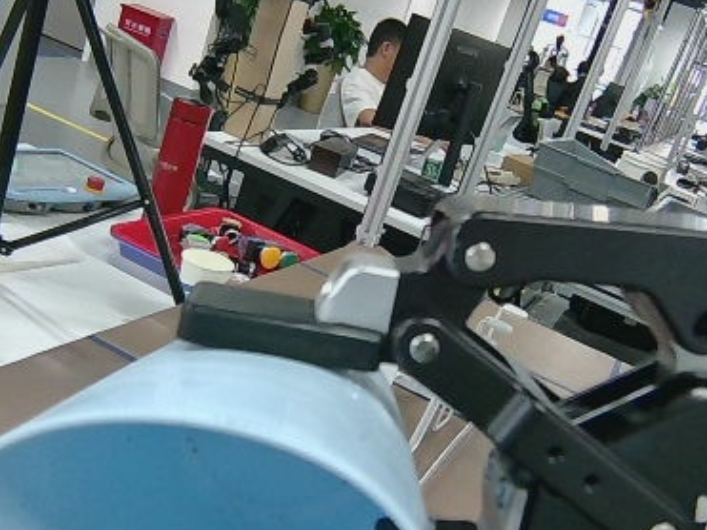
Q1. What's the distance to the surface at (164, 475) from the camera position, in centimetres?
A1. Estimated at 19.2 centimetres.

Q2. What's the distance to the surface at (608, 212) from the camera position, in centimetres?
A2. Estimated at 17.0 centimetres.

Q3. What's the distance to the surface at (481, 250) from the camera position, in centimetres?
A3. Estimated at 15.7 centimetres.

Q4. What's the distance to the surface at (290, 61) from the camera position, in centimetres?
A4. Estimated at 239.4 centimetres.

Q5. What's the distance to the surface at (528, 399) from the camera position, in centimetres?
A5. Estimated at 16.0 centimetres.

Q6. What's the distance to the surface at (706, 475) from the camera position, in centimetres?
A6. Estimated at 16.8 centimetres.

